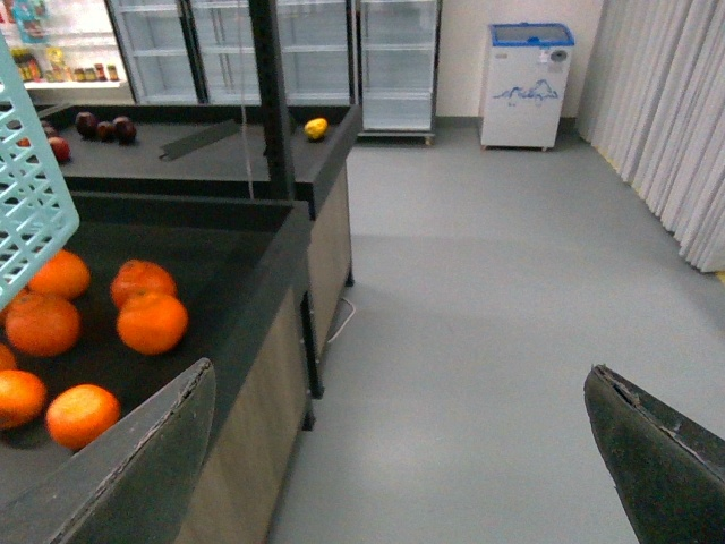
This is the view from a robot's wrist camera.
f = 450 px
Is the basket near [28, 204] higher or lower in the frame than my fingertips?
The basket near [28, 204] is higher in the frame.

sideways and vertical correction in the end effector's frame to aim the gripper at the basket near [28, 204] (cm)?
Shift 28.7 centimeters to the left and 6.4 centimeters down.

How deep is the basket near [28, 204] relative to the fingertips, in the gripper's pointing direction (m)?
Approx. 0.275 meters.

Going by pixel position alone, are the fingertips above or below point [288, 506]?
In the 2D image, the fingertips are above point [288, 506].

